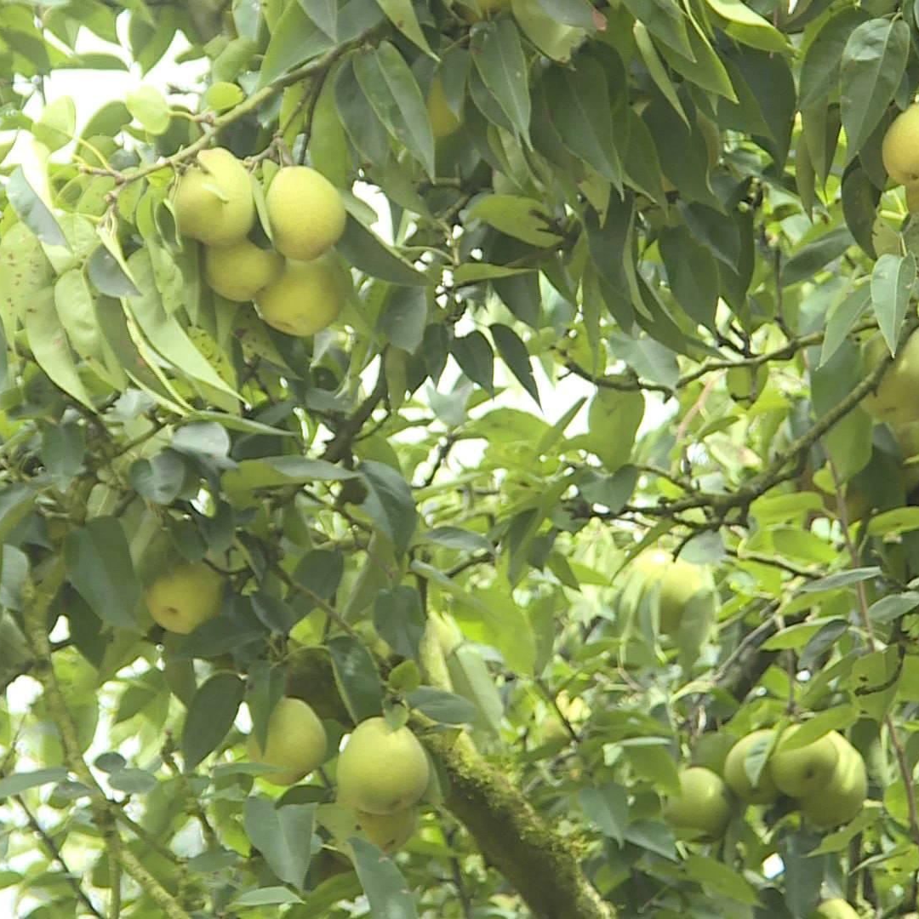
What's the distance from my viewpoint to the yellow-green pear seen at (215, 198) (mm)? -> about 1831 millimeters
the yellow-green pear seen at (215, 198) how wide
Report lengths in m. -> about 0.066 meters
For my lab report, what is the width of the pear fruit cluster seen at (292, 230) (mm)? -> about 144 millimeters
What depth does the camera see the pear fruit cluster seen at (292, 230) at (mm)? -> about 1852 millimeters
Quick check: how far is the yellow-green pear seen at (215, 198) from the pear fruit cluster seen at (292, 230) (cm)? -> about 5.9 centimeters
